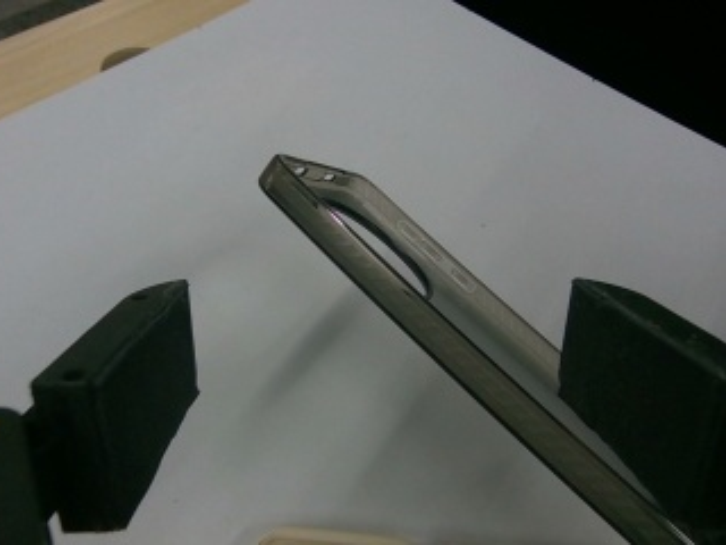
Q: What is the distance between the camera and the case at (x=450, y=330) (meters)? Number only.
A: 0.130
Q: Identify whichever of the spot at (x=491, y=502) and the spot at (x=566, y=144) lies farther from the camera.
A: spot at (x=566, y=144)
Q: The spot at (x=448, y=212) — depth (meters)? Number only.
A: 0.305
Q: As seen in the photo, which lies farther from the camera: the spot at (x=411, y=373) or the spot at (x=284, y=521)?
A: spot at (x=411, y=373)
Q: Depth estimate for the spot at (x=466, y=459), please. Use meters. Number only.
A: 0.225
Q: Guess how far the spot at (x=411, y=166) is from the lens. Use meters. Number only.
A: 0.321
